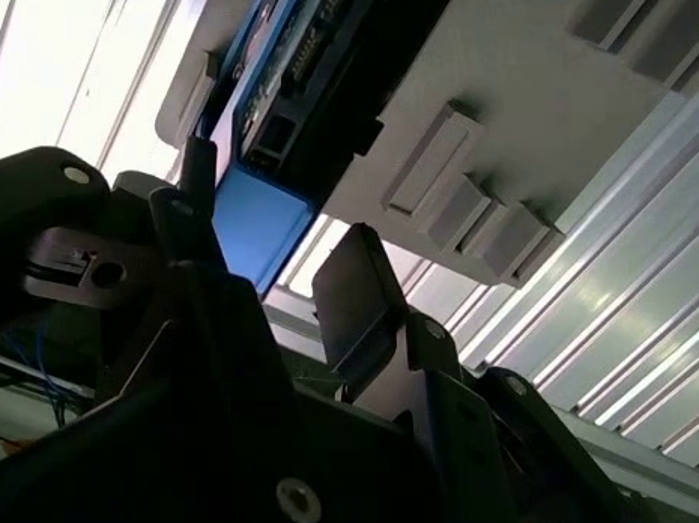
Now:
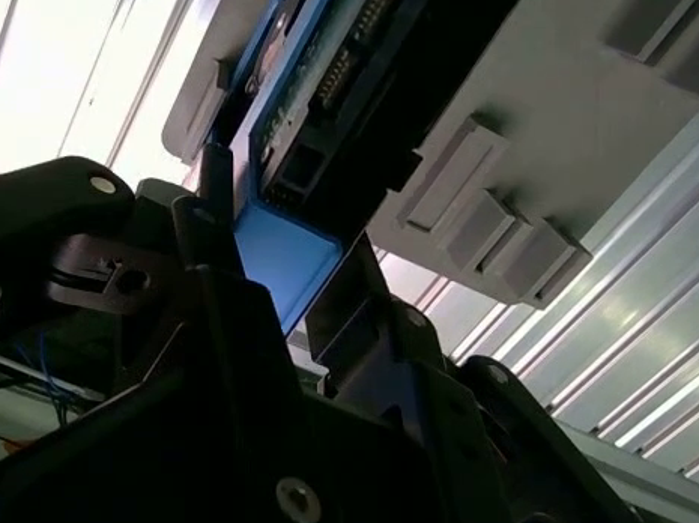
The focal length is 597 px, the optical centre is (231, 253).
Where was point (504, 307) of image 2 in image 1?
[485, 288]
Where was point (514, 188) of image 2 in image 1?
[491, 173]
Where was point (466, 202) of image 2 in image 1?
[445, 186]
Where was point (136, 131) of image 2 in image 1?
[130, 121]
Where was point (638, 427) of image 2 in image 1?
[616, 405]
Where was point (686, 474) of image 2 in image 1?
[663, 451]
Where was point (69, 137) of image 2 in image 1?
[66, 127]
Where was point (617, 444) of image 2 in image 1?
[597, 422]
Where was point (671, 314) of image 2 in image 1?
[644, 294]
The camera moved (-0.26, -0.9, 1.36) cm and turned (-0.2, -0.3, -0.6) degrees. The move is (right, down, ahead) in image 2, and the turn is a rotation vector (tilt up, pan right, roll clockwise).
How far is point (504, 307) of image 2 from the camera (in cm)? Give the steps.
Same point in image 1: (485, 288)
Lens distortion: small
With the camera's turn undone = (485, 288) rotated by (0.2, 0.3, 0.6) degrees = (488, 289)
Parallax in y = 289 - 307 = -18 px
Pixels from centre = 289 - 253 = 36 px
Depth = (focal length * move down - pixels from centre * move ahead) / parallax = (597 * (-0.9) - 36 * 1.36) / (-18) = (-537.3 - 48.96) / (-18) = -586.26 / (-18) = 32.6 cm
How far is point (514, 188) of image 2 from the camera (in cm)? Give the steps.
Same point in image 1: (491, 173)
Lens distortion: small
With the camera's turn undone = (491, 173) rotated by (0.2, 0.3, 0.6) degrees = (496, 173)
Parallax in x = 496 - 514 = -18 px
Pixels from centre = 496 - 231 = 265 px
Depth = (focal length * move right - pixels from centre * move ahead) / parallax = (597 * (-0.26) - 265 * 1.36) / (-18) = (-155.22 - 360.4) / (-18) = -515.62 / (-18) = 28.6 cm
